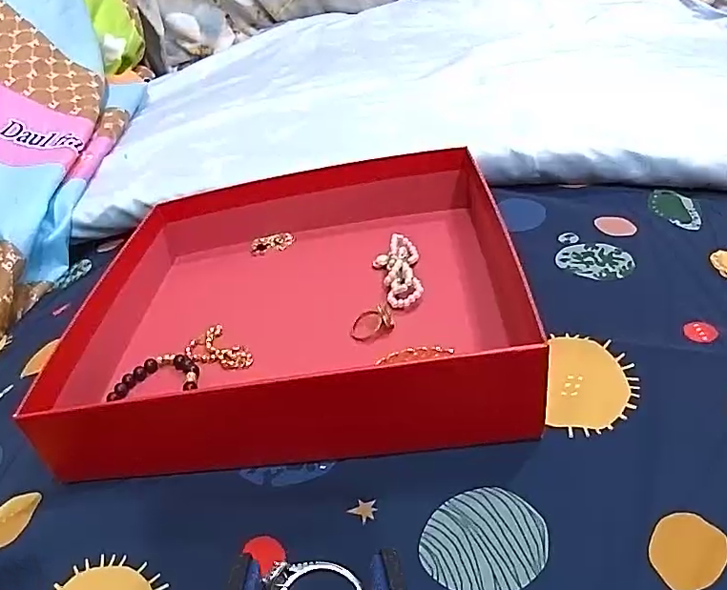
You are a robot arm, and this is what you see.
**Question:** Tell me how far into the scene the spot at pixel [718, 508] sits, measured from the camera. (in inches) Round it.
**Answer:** Roughly 8 in from the viewpoint.

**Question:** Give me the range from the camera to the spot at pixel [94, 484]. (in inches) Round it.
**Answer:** About 10 in from the camera.

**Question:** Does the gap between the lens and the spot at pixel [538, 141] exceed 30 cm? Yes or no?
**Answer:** Yes

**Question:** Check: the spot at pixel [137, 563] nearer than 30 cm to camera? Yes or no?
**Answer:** Yes

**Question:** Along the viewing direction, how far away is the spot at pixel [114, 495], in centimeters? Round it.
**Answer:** Estimated at 25 cm.

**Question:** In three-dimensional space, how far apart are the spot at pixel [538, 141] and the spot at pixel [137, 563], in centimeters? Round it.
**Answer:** Straight line: 40 cm.

